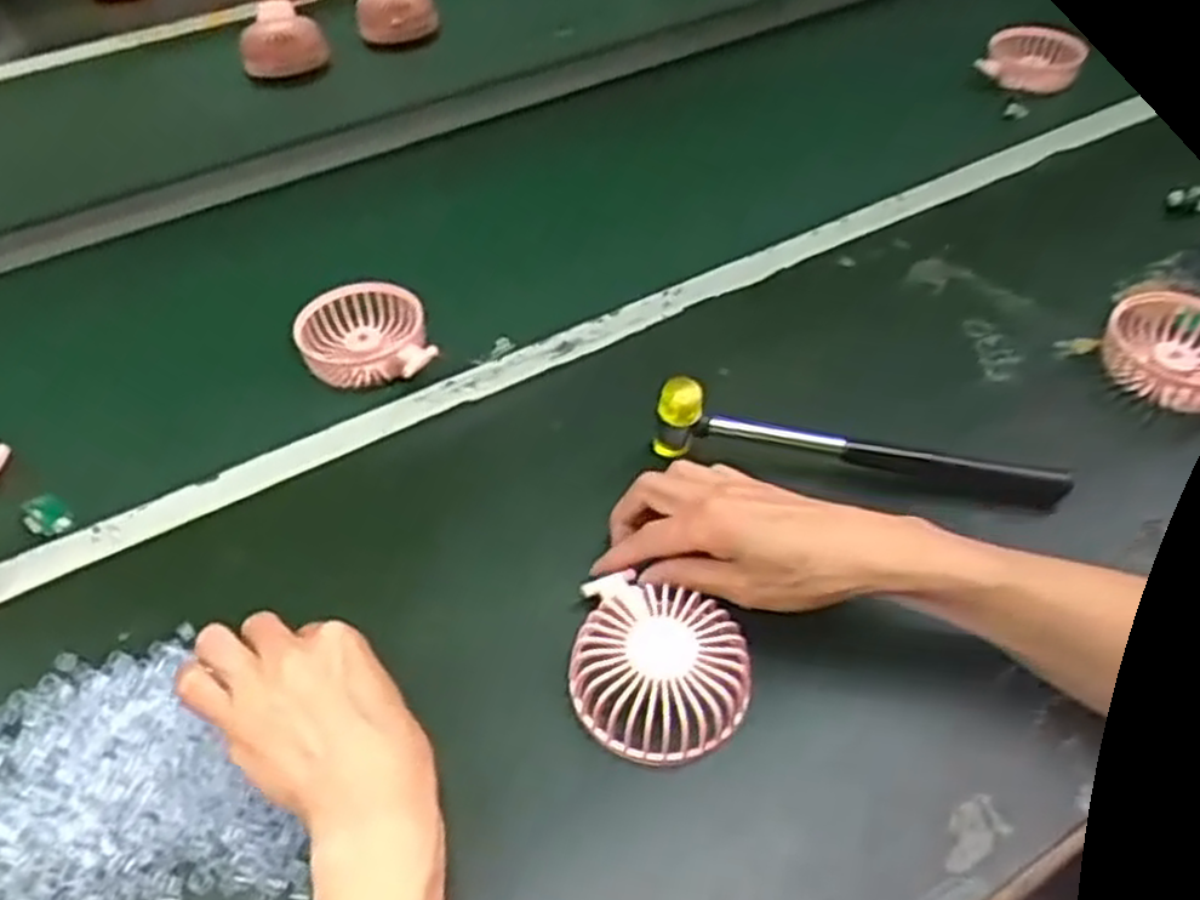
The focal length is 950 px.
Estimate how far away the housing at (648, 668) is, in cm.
47.2
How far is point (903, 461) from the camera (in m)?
0.544
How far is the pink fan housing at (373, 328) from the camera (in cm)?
70.3
